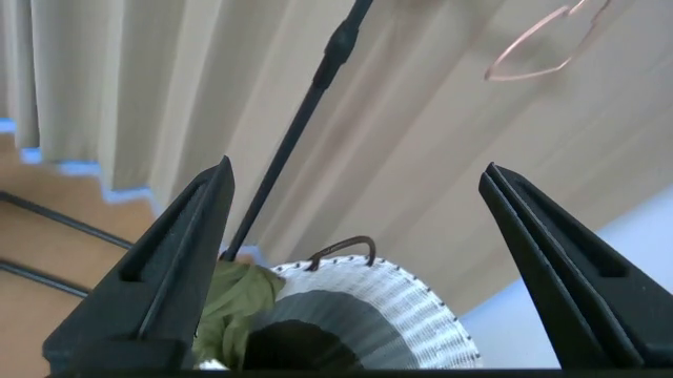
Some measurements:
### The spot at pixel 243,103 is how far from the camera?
81.2 centimetres

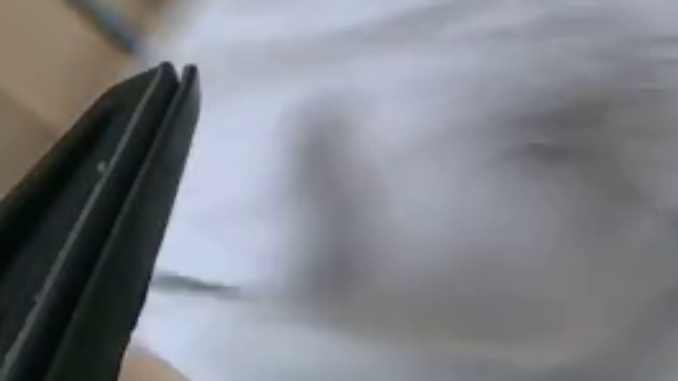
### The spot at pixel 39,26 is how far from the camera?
74.4 centimetres

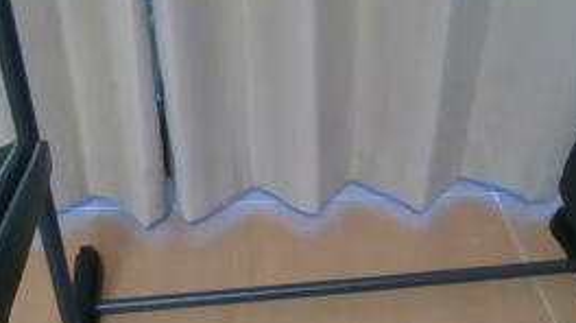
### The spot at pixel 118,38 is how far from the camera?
96.8 centimetres

